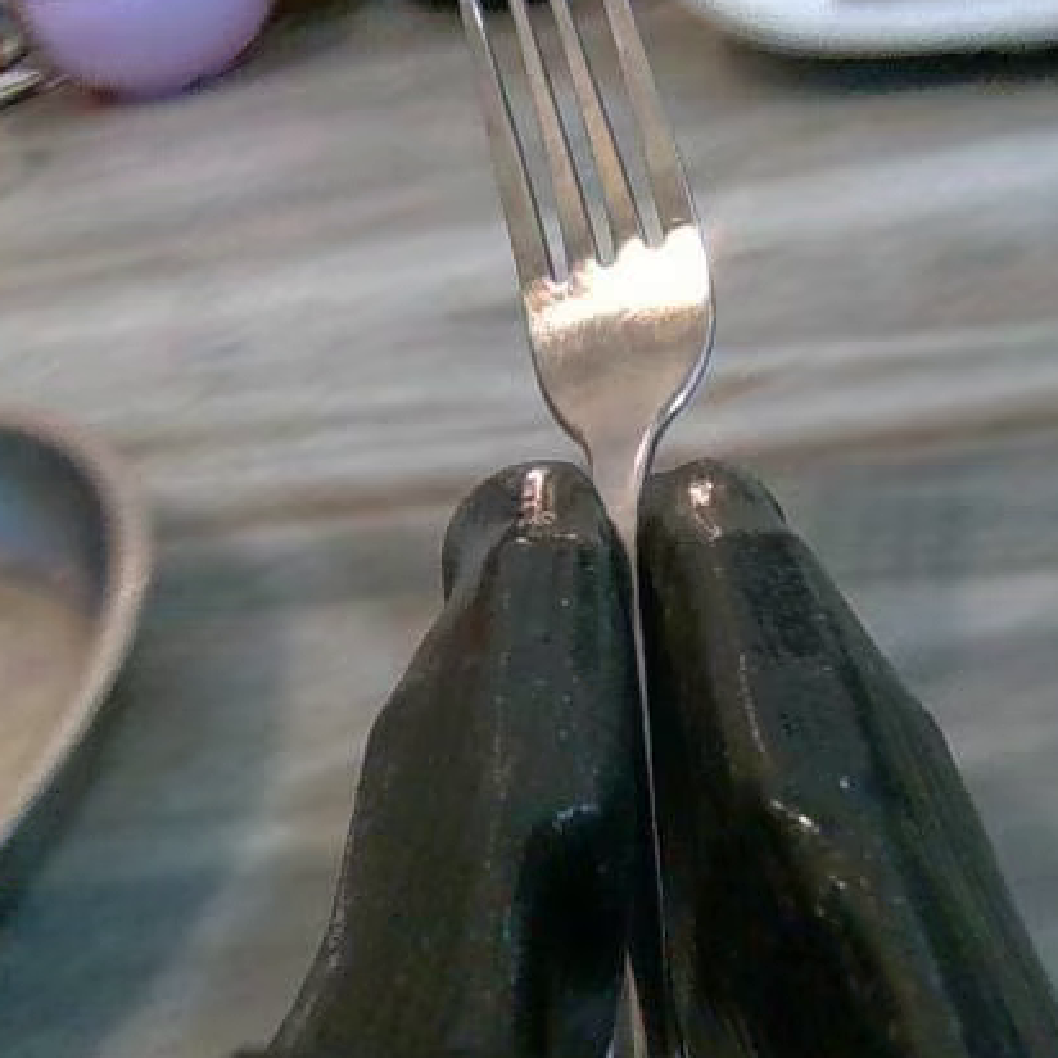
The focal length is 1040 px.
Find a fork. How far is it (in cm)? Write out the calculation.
Position in the image: (617, 309)
Opposite edges: (537, 380), (710, 343)
Span in the image = √((710 − 537)² + (380 − 343)²) = 177 px
Actual span ≈ 2.0 cm
Distance = focal length × actual span ÷ span in the image = 1040 × 2.0 ÷ 177 = 11.8 cm
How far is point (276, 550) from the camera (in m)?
0.207
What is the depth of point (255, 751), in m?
0.166
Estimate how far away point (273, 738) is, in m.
0.168
